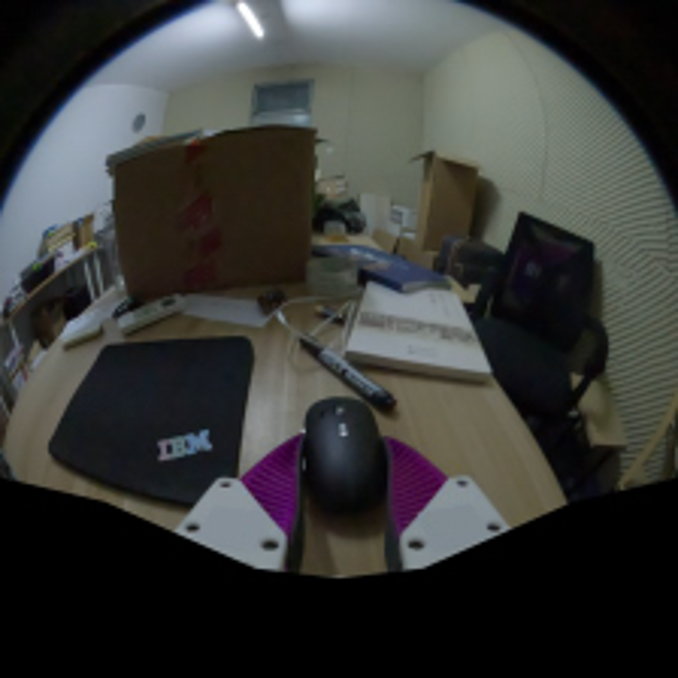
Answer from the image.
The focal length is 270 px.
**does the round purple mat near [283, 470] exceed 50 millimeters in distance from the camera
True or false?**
True.

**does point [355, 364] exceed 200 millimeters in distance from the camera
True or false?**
True.

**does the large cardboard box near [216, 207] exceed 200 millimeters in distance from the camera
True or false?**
True.

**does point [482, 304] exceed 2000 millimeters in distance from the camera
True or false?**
False.

